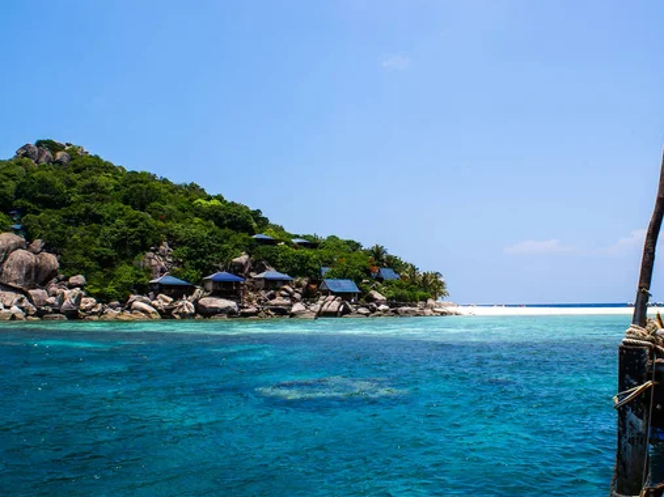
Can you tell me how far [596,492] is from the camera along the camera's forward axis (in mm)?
8376

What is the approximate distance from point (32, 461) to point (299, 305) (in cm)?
5288

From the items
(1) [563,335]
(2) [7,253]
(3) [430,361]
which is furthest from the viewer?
(2) [7,253]

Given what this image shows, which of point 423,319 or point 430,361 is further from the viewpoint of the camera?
point 423,319

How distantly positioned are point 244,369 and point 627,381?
17.7 meters

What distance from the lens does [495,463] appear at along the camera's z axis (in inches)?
384

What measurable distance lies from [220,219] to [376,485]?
69.3 m

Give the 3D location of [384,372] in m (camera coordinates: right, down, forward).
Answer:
(2.27, 5.37, 21.02)

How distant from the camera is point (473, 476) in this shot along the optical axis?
906 cm

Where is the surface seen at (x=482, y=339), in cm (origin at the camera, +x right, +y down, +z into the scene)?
(1173, 710, 3780)

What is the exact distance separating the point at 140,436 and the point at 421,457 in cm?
642

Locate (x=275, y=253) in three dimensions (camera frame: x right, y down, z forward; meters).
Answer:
(-8.09, 0.67, 69.65)

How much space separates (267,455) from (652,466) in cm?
771

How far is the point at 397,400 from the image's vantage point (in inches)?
599

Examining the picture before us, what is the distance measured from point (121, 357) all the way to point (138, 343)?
686 centimetres

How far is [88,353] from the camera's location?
25.4 metres

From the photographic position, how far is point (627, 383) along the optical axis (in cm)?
547

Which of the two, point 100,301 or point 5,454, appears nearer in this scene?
point 5,454

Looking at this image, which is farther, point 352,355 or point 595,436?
point 352,355

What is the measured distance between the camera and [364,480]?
8.84 meters

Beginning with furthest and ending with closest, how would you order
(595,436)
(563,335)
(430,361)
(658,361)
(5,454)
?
(563,335), (430,361), (595,436), (5,454), (658,361)

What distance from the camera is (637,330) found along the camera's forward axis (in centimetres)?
555

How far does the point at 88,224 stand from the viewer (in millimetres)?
62386
